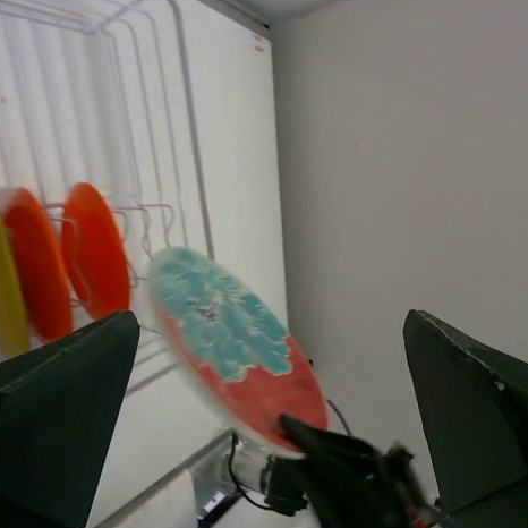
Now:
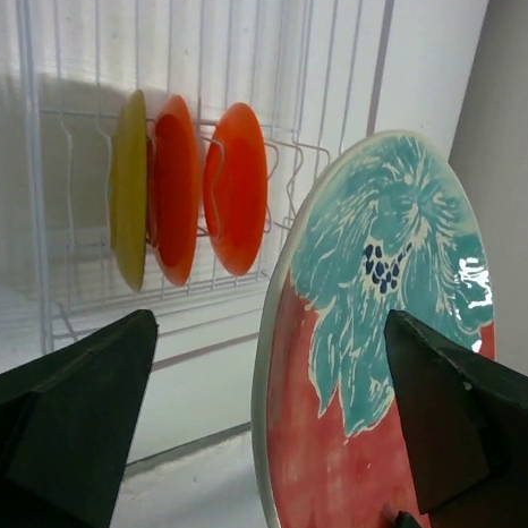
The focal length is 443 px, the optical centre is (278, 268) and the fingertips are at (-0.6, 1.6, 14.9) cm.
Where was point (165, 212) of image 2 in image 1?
[34, 293]
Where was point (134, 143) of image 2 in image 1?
out of view
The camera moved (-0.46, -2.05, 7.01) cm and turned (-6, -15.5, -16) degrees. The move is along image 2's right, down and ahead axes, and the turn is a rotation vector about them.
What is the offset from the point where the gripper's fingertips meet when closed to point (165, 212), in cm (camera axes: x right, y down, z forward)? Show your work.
Match in image 1: (34, 293)
Lens distortion: small, but the parallax is too slight for a reliable depth
Estimated depth ≈ 30.4 cm
Right of the camera = (x - centre x) × depth / focal length = (165 - 278) × 30.4 / 443 = -7.8 cm
Down from the camera = (y - centre y) × depth / focal length = (212 - 268) × 30.4 / 443 = -3.8 cm
From the fingertips = (right, down, depth) - fingertips = (-7.8, -3.8, 30.4) - (-0.6, 1.6, 14.9) = (-7.2, -5.4, 15.5) cm
Between the fingers? no
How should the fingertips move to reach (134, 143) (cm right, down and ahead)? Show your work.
Match in image 1: out of view, so can't triangulate
Estimated depth ≈ 27.8 cm
Right of the camera = (x - centre x) × depth / focal length = (134 - 278) × 27.8 / 443 = -9.0 cm
Down from the camera = (y - centre y) × depth / focal length = (143 - 268) × 27.8 / 443 = -7.8 cm
From the fingertips = (right, down, depth) - fingertips = (-9.0, -7.8, 27.8) - (-0.6, 1.6, 14.9) = (-8.4, -9.4, 12.9) cm
Between the fingers? no
